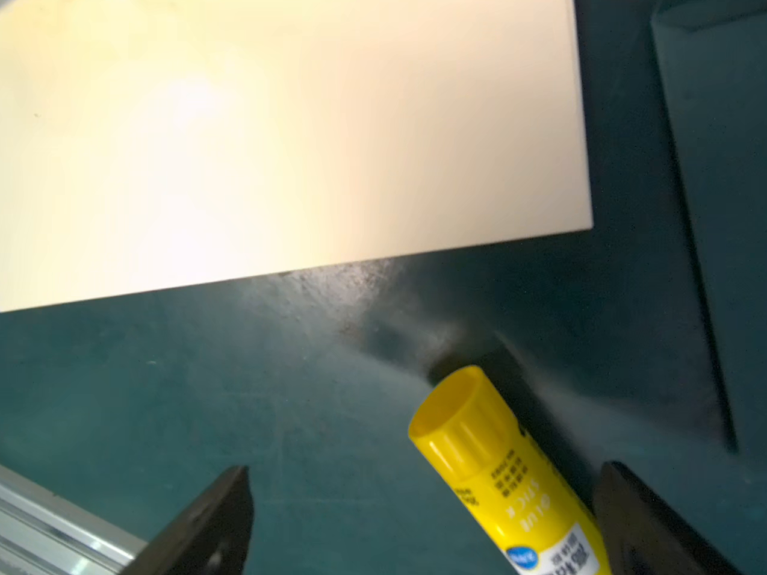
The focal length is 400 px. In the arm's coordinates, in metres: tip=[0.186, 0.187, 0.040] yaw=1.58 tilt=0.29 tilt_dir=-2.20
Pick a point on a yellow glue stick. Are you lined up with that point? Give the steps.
Yellow glue stick: pixel (468, 435)
Going straight down, the gripper lands at: (449, 453)
Offset right in the picture ~ 0.004 m
Offset up in the picture ~ 0.005 m
Picture right, in the arm's axes = (cos(yaw), sin(yaw)) = (cos(1.58), sin(1.58)) = (-0.009, 1.000)
Picture up, in the arm's axes = (-sin(yaw), cos(yaw)) = (-1.000, -0.009)
Move = offset right * picture right + offset up * picture up = 0.004 * (-0.009, 1.000) + 0.005 * (-1.000, -0.009) = (-0.005, 0.004) m
Goal = tip + move = (0.186, 0.187) + (-0.005, 0.004) = (0.181, 0.191) m
Distance to move = sqrt((-0.005)**2 + 0.004**2) = 0.006 m
Lined up (within 0.02 m)? 0.006 < 0.02, so yes
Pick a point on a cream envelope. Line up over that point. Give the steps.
Cream envelope: pixel (247, 99)
Going straight down, the gripper lands at: (449, 453)
Offset right in the picture ~ -0.061 m
Offset up in the picture ~ 0.084 m
Picture right, in the arm's axes = (cos(yaw), sin(yaw)) = (cos(1.58), sin(1.58)) = (-0.009, 1.000)
Picture up, in the arm's axes = (-sin(yaw), cos(yaw)) = (-1.000, -0.009)
Move = offset right * picture right + offset up * picture up = -0.061 * (-0.009, 1.000) + 0.084 * (-1.000, -0.009) = (-0.083, -0.062) m
Goal = tip + move = (0.186, 0.187) + (-0.083, -0.062) = (0.103, 0.125) m
Distance to move = sqrt((-0.083)**2 + (-0.062)**2) = 0.104 m
Lined up before the move (within 0.02 m)? 0.104 >= 0.02, so no
